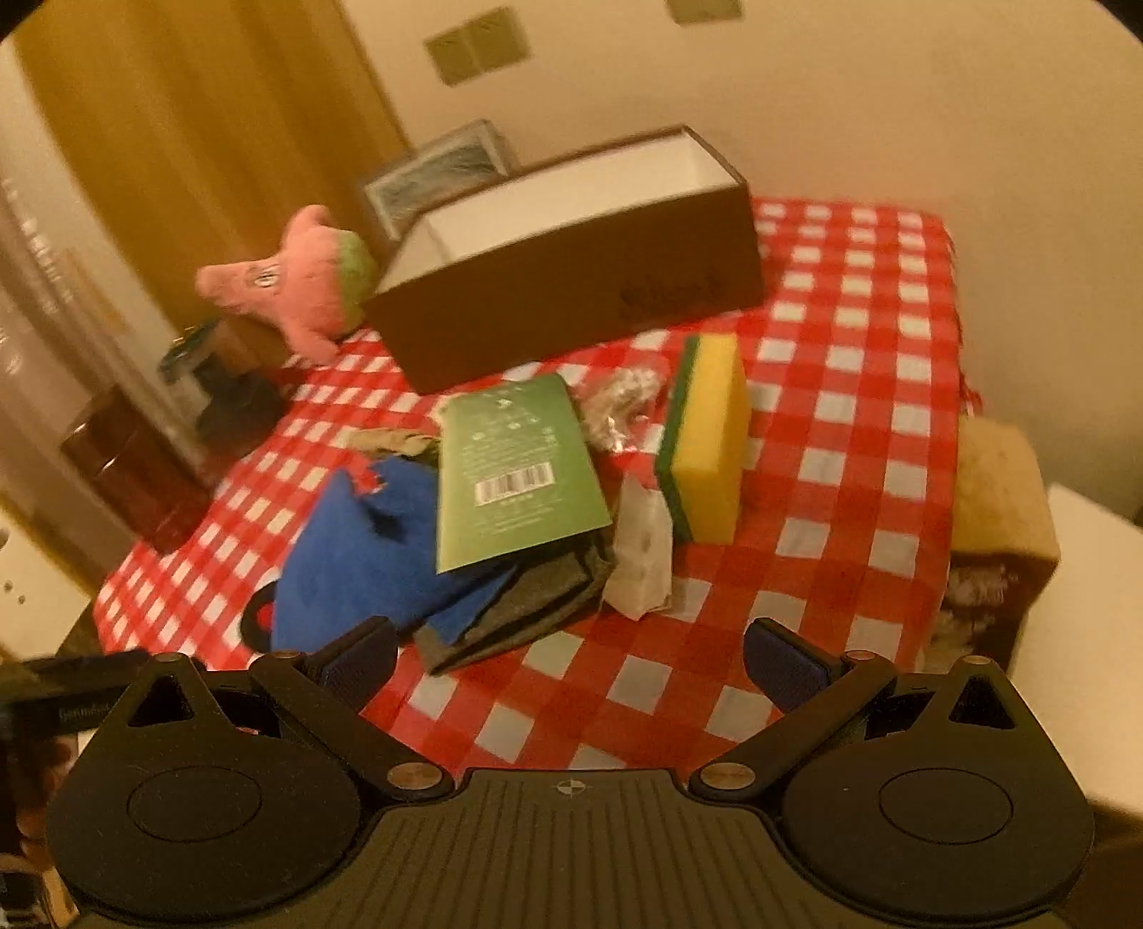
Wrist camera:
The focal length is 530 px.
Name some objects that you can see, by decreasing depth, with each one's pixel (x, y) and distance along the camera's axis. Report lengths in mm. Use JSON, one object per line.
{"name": "picture frame", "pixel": [471, 156], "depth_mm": 654}
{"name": "pink plush toy", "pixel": [313, 289], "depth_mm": 584}
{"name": "dark glass jar", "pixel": [129, 464], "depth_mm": 432}
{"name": "brown cardboard box", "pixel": [629, 237], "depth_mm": 379}
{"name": "clear plastic wrapper", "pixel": [616, 406], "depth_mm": 367}
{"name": "green book", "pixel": [517, 472], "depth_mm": 316}
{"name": "blue cloth", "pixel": [356, 559], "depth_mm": 296}
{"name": "white paper piece", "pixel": [639, 584], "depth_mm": 279}
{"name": "gray cloth", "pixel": [554, 582], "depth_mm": 279}
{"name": "yellow green sponge", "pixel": [699, 458], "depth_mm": 255}

